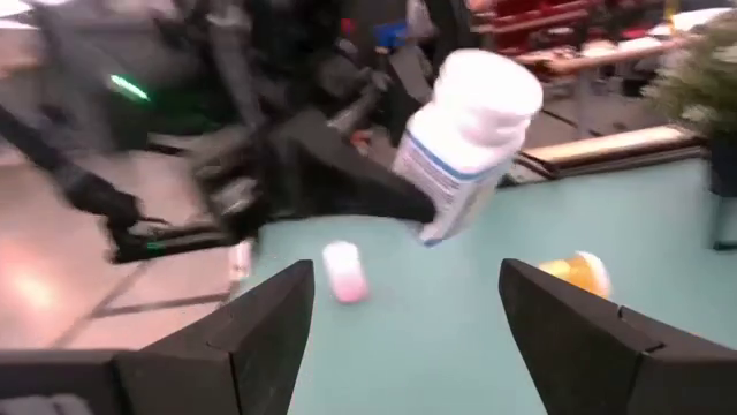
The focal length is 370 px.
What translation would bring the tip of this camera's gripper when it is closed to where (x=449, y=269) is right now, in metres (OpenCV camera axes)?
(0.079, 0.049, 0.311)

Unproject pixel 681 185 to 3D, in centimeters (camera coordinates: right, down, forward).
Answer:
(40.3, -3.1, 47.9)

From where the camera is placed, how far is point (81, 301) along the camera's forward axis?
2.23 meters

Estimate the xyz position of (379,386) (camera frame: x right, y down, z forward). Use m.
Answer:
(0.008, 0.145, 0.302)

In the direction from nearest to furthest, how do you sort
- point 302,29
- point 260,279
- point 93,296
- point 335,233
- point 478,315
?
point 302,29 < point 478,315 < point 260,279 < point 335,233 < point 93,296

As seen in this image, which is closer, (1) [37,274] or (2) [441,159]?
(2) [441,159]

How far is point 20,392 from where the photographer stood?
36 millimetres

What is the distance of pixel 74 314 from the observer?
211.1cm

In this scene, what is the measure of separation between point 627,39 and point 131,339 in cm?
311.0

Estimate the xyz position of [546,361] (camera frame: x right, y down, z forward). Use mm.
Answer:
(40, 34, 83)

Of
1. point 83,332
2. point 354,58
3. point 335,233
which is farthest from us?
point 83,332

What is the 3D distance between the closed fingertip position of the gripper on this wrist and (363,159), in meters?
0.08

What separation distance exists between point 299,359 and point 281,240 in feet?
1.58

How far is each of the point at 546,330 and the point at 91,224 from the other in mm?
4212

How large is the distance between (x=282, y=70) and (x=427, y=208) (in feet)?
0.36

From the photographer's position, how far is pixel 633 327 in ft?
0.21

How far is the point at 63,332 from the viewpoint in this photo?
1969mm

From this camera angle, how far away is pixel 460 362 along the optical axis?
1.009 feet

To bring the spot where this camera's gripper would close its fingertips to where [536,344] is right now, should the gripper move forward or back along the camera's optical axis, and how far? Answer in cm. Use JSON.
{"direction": "back", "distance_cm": 2.2}

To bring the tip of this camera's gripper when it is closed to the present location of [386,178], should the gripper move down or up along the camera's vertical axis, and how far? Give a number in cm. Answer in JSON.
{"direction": "up", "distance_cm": 3.3}

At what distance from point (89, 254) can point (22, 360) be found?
3.52 meters

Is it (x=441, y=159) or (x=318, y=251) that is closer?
(x=441, y=159)

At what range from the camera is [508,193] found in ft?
1.80

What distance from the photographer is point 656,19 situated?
8.399 feet

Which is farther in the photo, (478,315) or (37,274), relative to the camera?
(37,274)

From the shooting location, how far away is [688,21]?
2.18 metres

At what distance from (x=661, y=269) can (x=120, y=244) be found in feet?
2.42
